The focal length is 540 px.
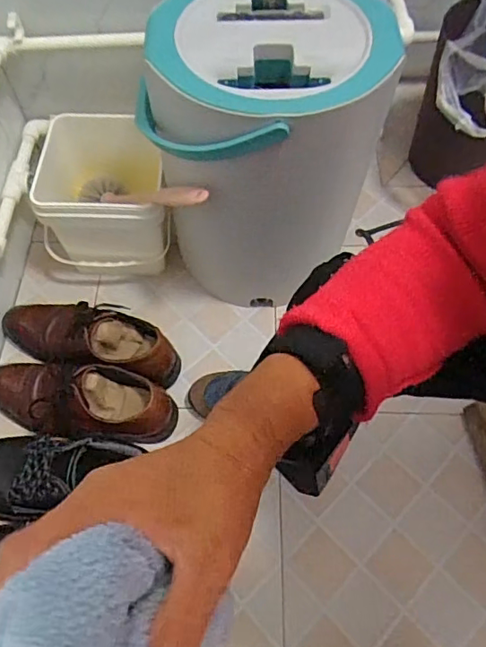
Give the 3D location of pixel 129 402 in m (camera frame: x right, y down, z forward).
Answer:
(-0.163, 0.112, 0.773)

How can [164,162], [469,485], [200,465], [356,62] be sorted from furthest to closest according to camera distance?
[469,485]
[164,162]
[356,62]
[200,465]

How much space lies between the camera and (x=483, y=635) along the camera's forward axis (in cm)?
69.7

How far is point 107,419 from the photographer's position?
2.420 ft

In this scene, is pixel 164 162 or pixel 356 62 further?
pixel 164 162

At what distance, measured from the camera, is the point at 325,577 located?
2.382 feet

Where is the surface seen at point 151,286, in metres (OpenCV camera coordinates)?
(-0.157, -0.065, 0.904)

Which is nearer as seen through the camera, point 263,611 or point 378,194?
point 263,611

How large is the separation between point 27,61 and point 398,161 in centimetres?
68.9

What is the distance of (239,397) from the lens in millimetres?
282

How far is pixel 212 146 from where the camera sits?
55.4 cm

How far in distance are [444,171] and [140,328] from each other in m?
0.65

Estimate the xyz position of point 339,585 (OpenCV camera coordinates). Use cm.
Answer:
(12.3, 33.4, 72.2)

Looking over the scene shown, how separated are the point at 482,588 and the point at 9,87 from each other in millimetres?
977

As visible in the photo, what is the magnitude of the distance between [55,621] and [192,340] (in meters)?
0.70

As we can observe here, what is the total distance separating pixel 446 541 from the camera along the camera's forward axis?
745 millimetres

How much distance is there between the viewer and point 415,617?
0.70 m

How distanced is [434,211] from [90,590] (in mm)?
286

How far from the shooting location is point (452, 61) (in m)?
0.78

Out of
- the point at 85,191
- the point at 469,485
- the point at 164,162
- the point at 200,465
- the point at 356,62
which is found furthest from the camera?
the point at 85,191

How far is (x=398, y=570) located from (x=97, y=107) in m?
0.82

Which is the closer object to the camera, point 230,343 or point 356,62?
point 356,62

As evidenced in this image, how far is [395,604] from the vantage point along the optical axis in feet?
2.32
